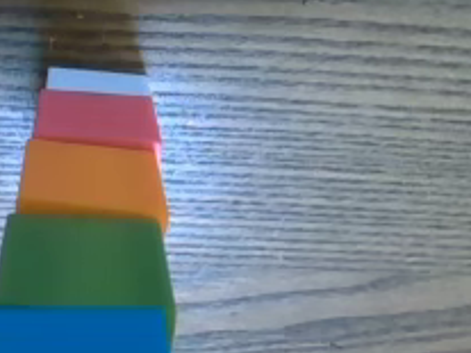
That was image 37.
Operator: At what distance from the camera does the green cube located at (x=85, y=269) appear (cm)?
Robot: approx. 11.4 centimeters
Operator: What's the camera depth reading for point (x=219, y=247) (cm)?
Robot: approx. 22.0 centimeters
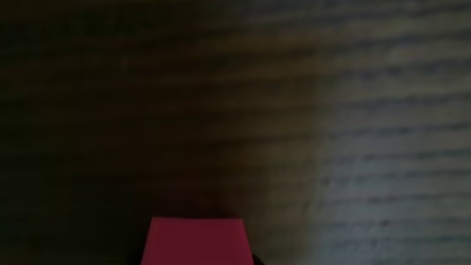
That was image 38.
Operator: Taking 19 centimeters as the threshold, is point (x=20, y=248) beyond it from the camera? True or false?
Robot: false
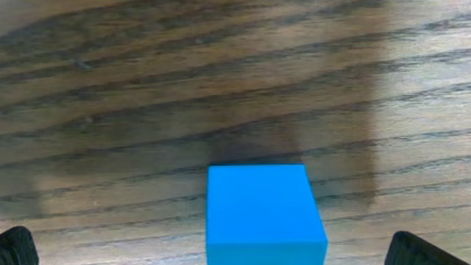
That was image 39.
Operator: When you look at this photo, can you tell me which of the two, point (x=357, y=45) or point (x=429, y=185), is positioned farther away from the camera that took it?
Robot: point (x=429, y=185)
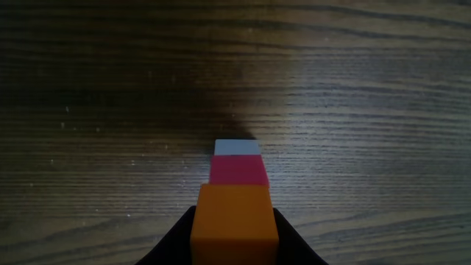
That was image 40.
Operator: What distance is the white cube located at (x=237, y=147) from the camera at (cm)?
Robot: approx. 13.2 centimeters
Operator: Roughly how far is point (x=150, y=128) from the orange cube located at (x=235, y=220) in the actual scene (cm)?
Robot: approx. 9.1 centimeters
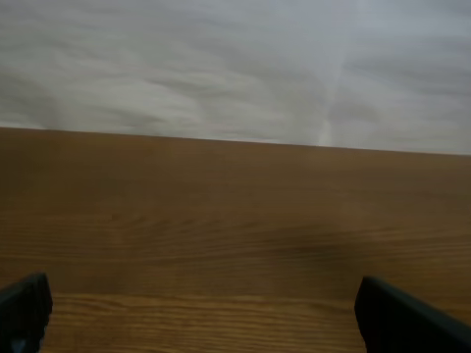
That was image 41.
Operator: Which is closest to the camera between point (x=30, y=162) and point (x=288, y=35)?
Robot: point (x=30, y=162)
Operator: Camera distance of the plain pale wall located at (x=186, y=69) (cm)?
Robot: approx. 58.0 centimeters
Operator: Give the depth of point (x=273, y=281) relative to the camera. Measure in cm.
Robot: approx. 34.0 centimeters
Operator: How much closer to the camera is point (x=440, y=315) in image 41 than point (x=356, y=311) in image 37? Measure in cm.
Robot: 16.1 centimeters
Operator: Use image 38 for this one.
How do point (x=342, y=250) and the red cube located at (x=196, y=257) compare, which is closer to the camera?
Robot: the red cube located at (x=196, y=257)
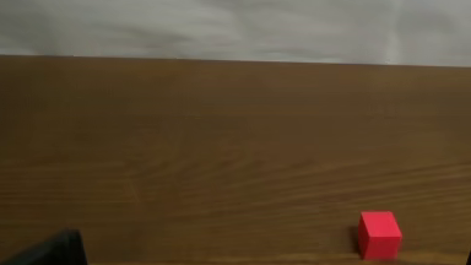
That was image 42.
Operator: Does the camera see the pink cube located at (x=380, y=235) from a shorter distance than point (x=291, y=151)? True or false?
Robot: true
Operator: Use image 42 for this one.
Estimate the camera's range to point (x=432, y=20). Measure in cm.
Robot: approx. 60.5 centimeters
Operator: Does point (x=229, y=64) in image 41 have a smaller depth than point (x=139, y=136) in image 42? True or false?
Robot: false
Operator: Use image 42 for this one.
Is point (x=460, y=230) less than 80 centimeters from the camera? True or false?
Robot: true
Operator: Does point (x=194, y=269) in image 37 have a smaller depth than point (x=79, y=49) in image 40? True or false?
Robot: false
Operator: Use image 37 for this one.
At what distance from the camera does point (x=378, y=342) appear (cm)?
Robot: approx. 24.4 centimeters
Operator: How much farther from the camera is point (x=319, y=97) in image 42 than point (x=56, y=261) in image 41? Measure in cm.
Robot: 22.2 centimeters
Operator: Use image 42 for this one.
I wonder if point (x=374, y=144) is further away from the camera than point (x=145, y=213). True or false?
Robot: true
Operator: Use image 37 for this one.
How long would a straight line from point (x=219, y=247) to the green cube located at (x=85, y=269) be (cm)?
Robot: approx. 10.7 centimeters
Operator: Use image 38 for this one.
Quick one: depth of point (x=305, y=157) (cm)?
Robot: approx. 9.6 centimeters
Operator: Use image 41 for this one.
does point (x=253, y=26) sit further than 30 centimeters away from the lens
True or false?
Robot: true
